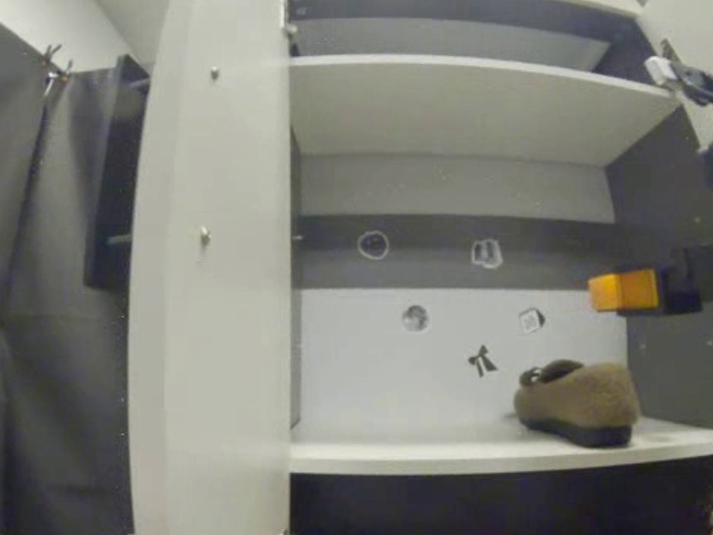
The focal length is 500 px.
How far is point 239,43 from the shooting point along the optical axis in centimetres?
27.6

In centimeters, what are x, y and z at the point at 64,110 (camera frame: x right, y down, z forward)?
(-72.1, -51.0, 105.5)

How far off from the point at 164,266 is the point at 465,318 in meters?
0.61

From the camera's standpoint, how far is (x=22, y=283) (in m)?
0.91

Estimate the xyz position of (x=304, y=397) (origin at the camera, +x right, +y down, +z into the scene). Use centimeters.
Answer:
(-7.3, 21.5, 68.4)

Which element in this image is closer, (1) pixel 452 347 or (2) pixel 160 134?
(2) pixel 160 134

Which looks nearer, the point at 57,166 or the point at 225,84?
the point at 225,84

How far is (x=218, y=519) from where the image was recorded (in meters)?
0.18

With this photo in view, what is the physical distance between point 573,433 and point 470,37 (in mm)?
616

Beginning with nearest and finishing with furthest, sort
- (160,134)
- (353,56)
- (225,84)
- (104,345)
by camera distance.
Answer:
(160,134), (225,84), (353,56), (104,345)

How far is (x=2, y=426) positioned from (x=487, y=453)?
3.301 ft

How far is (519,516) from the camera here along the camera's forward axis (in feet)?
1.94

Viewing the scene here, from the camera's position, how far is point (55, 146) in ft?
3.37

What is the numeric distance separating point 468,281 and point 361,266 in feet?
0.54

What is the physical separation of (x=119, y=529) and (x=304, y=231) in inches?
33.82

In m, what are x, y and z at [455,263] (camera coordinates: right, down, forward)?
(0.150, -0.010, 0.731)

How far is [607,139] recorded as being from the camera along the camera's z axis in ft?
2.12

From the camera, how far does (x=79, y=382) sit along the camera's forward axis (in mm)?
908

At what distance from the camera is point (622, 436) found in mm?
407

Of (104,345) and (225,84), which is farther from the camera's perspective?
(104,345)

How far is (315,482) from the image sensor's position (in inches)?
23.97

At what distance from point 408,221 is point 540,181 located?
24.2 cm

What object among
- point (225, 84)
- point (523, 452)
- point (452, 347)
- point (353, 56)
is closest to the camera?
point (225, 84)
